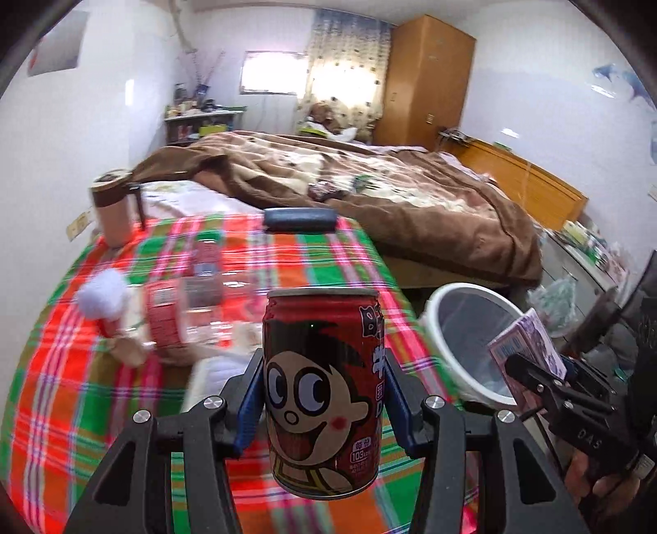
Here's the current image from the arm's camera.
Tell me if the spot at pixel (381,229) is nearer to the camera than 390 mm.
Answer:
No
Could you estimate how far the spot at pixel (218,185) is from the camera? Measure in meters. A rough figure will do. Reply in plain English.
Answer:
The depth of the spot at pixel (218,185) is 0.75 m.
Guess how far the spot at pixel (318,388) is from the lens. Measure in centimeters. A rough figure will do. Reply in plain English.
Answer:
From the viewpoint of this photo, the spot at pixel (318,388) is 8 cm away.
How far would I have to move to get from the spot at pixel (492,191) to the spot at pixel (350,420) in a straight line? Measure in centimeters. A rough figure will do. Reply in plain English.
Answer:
The actual distance between the spot at pixel (492,191) and the spot at pixel (350,420) is close to 139 cm.
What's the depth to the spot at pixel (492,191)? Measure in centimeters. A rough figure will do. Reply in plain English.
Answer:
From the lens, the spot at pixel (492,191) is about 103 cm away.
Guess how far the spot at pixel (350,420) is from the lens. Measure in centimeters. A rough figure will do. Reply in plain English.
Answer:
Measured from the camera, the spot at pixel (350,420) is 8 cm away.
